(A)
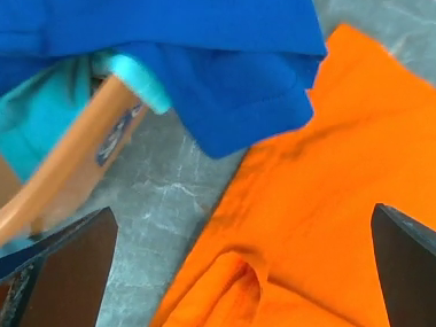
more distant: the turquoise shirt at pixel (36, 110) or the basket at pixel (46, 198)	the turquoise shirt
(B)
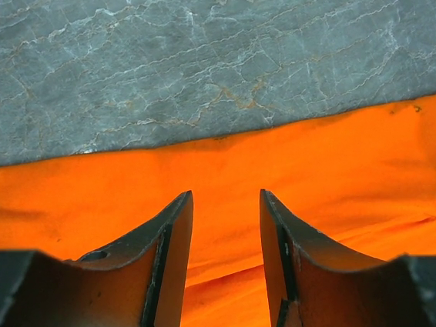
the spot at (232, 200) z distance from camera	0.25 m
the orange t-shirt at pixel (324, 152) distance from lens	0.26 m
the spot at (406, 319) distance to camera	0.03 m
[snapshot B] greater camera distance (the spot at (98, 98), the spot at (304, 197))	the spot at (304, 197)
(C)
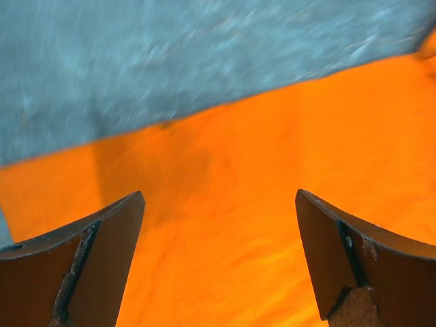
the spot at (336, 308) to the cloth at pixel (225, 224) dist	0.11 m
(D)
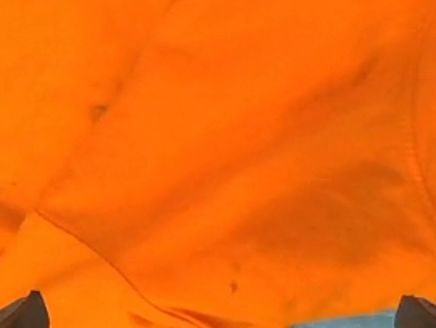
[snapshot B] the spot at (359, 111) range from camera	0.26 m
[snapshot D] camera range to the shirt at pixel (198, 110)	0.26 m
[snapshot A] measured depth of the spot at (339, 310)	0.34 m
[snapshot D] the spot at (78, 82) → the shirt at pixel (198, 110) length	0.05 m
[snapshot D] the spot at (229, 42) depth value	0.26 m
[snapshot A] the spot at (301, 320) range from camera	0.33 m
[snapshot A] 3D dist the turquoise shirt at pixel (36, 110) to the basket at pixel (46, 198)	0.14 m
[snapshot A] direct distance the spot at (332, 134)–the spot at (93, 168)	0.20 m
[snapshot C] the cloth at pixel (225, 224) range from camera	0.20 m
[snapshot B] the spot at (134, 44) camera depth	0.22 m
